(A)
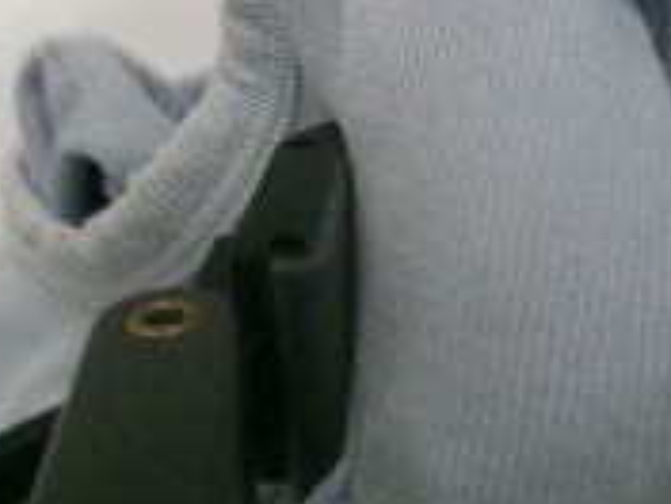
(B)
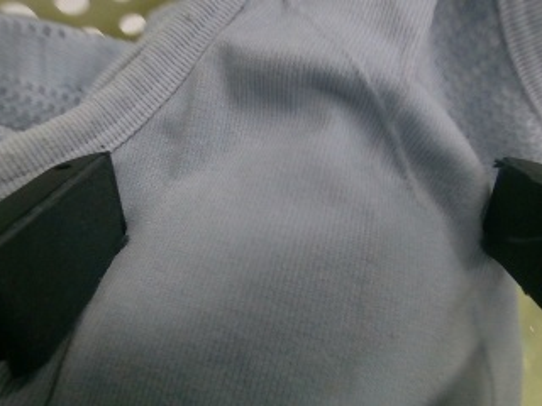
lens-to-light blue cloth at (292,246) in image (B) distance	8.6cm
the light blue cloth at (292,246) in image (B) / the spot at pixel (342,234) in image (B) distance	1.3cm
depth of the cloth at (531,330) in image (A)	7.7cm
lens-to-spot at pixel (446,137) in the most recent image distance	9.3cm
